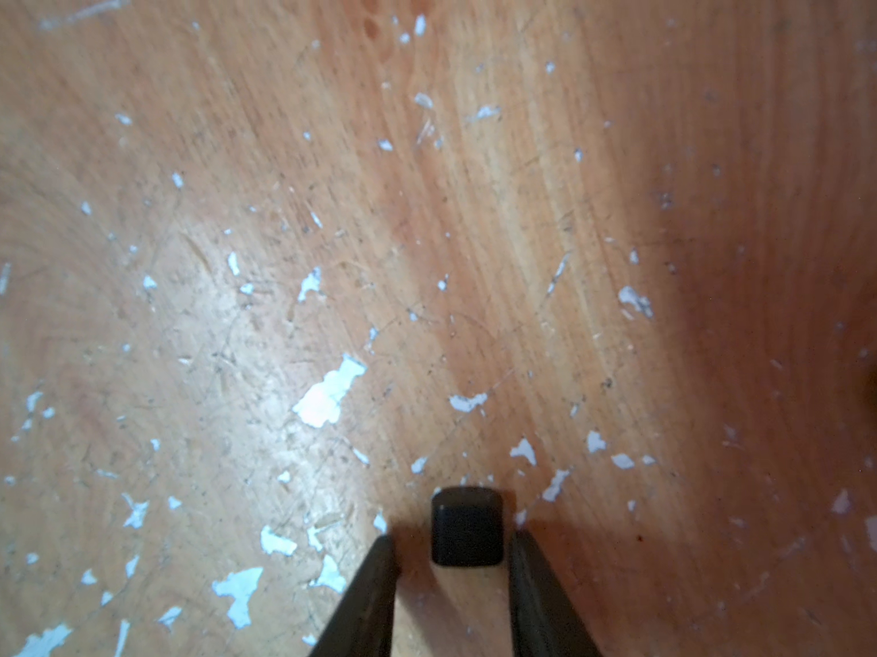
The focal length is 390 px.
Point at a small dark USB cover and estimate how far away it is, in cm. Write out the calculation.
Location: (467, 526)
Endpoints: (431, 527), (503, 527)
Apparent size = 503 − 431 = 72 px
Physical size ≈ 1.8 cm
Distance = focal length × physical size / apparent size = 390 × 1.8 / 72 = 9.8 cm
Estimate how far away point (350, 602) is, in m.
0.07
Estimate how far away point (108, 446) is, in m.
0.10
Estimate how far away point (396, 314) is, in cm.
9.1
